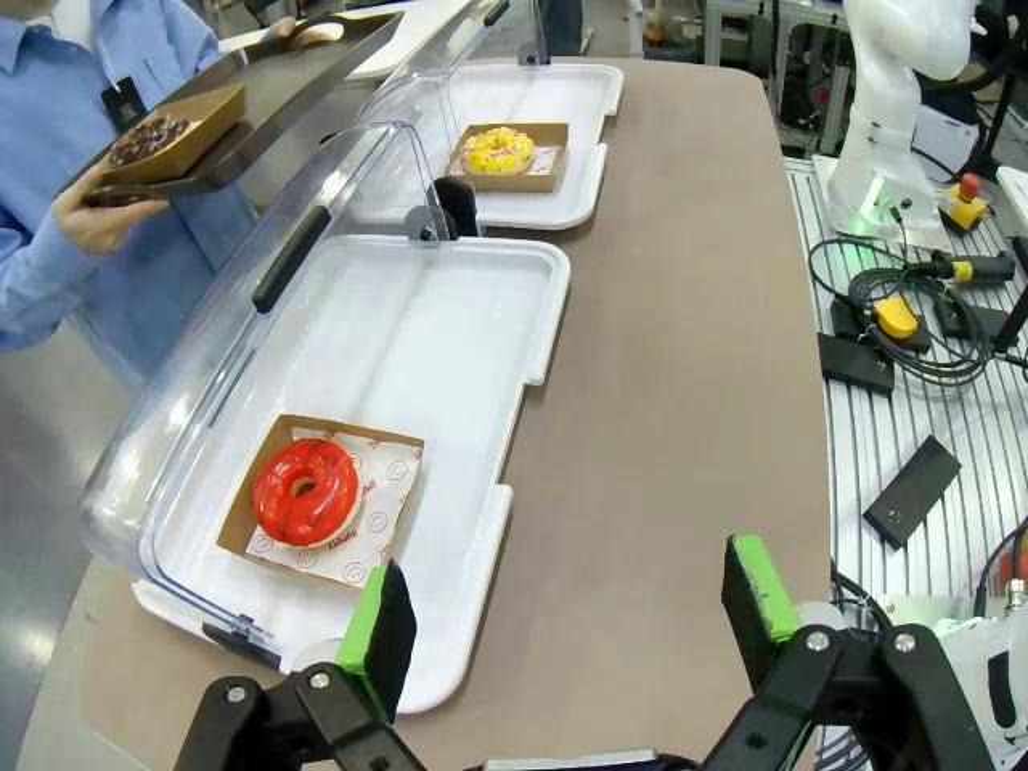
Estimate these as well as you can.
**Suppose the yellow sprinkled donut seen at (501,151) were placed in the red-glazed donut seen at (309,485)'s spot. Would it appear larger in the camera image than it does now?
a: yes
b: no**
a

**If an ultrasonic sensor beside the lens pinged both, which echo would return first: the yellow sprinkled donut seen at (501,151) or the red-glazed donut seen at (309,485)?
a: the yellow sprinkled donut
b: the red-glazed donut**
b

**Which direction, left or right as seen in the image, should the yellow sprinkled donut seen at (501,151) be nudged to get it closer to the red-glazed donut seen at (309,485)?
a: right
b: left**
b

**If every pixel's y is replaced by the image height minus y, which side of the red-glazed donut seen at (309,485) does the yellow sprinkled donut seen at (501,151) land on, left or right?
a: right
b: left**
a

